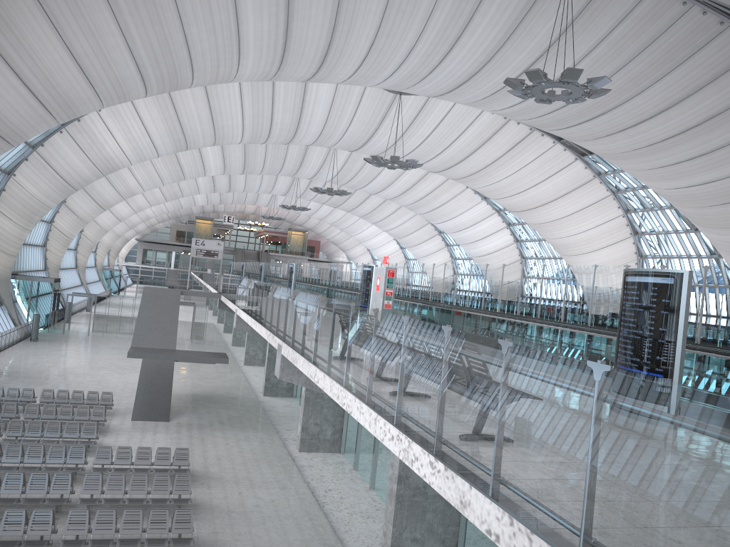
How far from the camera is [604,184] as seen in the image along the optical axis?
4884 centimetres

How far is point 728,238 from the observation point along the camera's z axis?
129 ft

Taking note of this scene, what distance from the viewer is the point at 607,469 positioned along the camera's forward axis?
10.3 feet

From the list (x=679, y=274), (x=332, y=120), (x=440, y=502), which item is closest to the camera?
(x=679, y=274)

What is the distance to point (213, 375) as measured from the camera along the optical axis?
36.4 m

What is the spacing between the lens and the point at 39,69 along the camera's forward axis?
24048mm

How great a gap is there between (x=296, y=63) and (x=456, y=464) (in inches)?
1084

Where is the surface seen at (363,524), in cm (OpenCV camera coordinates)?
(-5, 667, 1677)

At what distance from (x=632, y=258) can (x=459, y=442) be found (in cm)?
5297

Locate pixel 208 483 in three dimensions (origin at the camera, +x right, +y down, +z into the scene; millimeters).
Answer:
(-4556, 6112, 18406)

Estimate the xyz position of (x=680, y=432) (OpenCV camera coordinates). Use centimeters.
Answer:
(136, 69, 273)

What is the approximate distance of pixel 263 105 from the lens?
140 ft

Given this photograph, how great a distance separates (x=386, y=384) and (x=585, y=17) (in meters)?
25.7

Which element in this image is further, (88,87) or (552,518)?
(88,87)

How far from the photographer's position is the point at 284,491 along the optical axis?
60.3 ft

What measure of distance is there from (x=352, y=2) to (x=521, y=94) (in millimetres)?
7787

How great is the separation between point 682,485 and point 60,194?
4713 centimetres

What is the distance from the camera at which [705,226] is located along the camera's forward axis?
133ft

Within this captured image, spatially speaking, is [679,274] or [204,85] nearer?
[679,274]

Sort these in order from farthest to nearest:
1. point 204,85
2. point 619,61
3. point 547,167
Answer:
point 547,167 → point 204,85 → point 619,61

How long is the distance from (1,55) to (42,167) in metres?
19.2

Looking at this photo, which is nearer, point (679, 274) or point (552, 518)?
point (552, 518)

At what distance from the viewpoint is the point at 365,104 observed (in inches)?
1728
